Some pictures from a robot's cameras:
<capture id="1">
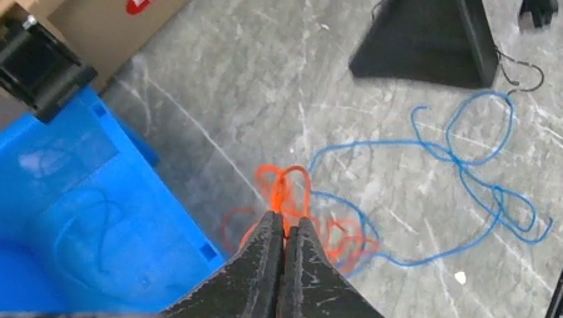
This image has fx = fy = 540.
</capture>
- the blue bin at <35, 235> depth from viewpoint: 491 millimeters
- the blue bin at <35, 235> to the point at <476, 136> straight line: 403 millimeters
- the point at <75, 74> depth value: 364 millimeters
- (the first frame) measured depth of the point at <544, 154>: 459 millimeters
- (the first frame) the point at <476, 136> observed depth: 471 millimeters
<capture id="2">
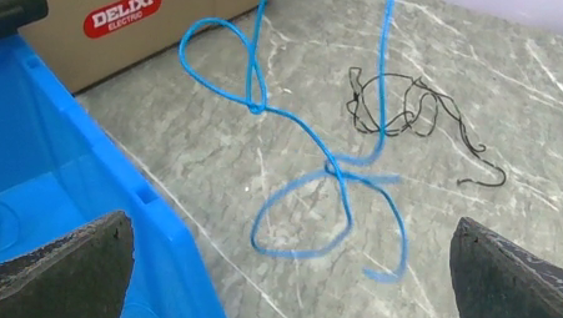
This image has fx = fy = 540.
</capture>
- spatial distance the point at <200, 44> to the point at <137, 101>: 106 millimeters
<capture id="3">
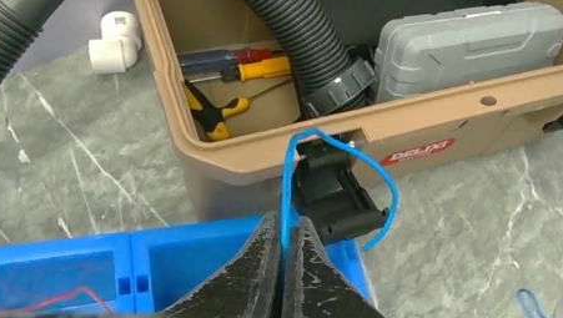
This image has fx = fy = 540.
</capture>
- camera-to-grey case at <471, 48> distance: 457 millimeters
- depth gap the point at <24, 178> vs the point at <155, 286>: 97 millimeters
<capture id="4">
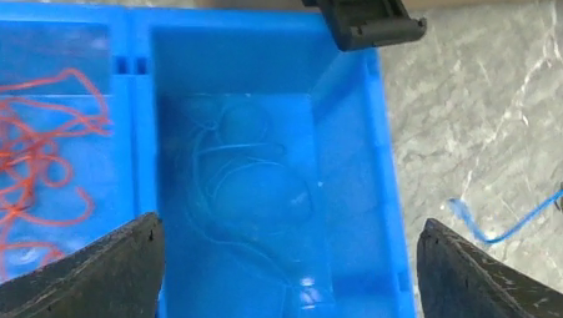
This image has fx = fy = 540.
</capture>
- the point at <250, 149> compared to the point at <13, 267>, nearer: The point at <13, 267>
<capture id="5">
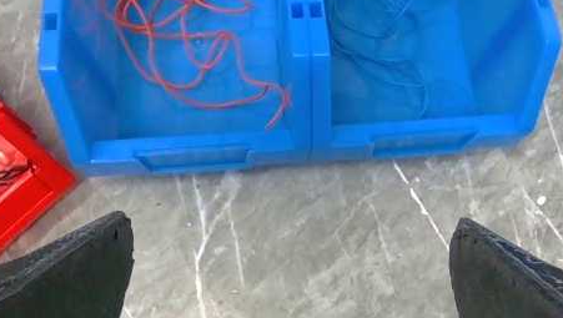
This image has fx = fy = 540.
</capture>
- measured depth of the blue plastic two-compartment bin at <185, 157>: 363 millimeters
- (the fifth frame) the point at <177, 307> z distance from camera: 371 millimeters
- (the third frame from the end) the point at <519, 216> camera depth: 548 millimeters
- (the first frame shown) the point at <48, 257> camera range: 485 millimeters
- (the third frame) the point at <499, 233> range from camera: 533 millimeters
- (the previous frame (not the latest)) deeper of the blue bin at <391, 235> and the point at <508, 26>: The point at <508, 26>
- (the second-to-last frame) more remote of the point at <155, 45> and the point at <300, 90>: The point at <300, 90>
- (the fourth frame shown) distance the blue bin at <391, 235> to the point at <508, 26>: 313 millimeters
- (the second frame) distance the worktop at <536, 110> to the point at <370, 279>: 267 millimeters
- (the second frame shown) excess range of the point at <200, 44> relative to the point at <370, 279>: 195 millimeters
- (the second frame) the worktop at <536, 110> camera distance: 506 millimeters
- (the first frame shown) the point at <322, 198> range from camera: 473 millimeters
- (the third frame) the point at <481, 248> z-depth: 522 millimeters
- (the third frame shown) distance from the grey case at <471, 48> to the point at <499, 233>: 197 millimeters
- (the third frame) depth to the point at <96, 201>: 486 millimeters
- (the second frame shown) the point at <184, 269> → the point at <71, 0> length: 271 millimeters
